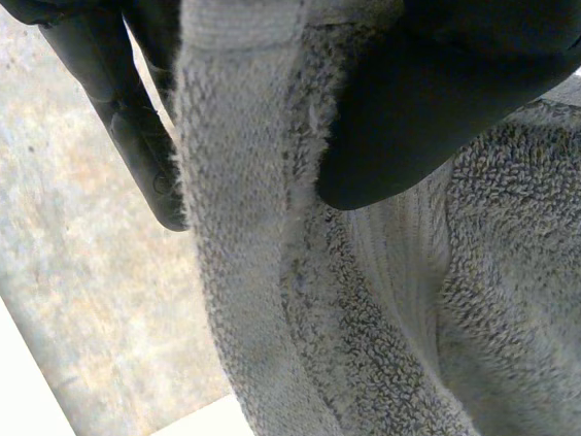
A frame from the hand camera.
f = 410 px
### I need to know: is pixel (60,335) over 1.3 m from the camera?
no

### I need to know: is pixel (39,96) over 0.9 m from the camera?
no

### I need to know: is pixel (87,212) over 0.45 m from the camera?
yes

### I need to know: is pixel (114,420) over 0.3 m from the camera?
yes

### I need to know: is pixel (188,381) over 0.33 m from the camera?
yes

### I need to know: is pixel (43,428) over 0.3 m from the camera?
yes

